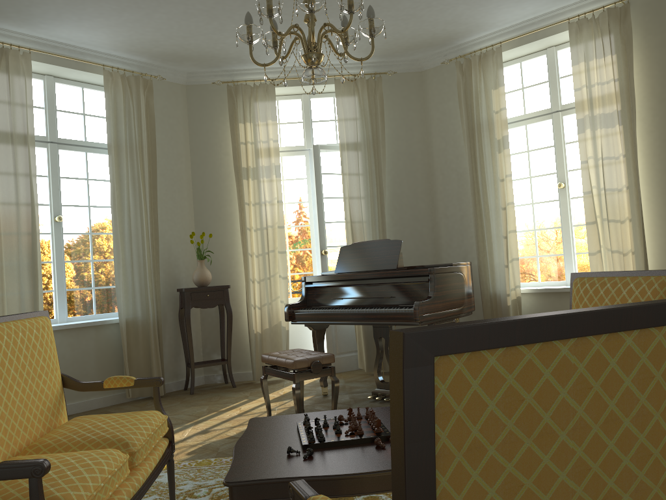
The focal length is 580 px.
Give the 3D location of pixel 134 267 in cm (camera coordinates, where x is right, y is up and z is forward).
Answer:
(-205, -18, 594)

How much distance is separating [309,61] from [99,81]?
4.22 metres

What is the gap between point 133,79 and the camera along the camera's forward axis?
240 inches

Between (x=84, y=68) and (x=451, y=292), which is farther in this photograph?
(x=84, y=68)

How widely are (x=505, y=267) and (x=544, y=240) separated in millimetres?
669

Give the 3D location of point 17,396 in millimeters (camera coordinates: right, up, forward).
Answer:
(-1337, -620, 2448)

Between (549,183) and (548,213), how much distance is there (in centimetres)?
32

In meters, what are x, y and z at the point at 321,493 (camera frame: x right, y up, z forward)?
(-0.04, -0.83, 1.97)

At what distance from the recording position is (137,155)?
19.8 feet

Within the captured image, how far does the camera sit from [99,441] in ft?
7.75

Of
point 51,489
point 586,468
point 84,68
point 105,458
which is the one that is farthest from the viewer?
point 84,68

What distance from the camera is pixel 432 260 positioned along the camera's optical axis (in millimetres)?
6801

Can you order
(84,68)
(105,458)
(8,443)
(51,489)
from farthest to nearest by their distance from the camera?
(84,68)
(8,443)
(105,458)
(51,489)

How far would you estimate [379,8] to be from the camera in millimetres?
5391

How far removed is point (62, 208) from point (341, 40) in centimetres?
419

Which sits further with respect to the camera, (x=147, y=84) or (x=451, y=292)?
(x=147, y=84)

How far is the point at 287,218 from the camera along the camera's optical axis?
7076 millimetres

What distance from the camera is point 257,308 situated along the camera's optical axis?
6513mm

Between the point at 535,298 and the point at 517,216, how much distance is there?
988 mm

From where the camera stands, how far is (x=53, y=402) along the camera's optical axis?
108 inches

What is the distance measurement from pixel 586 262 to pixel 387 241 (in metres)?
2.33

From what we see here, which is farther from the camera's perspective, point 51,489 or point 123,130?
point 123,130

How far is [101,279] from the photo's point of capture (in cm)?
618
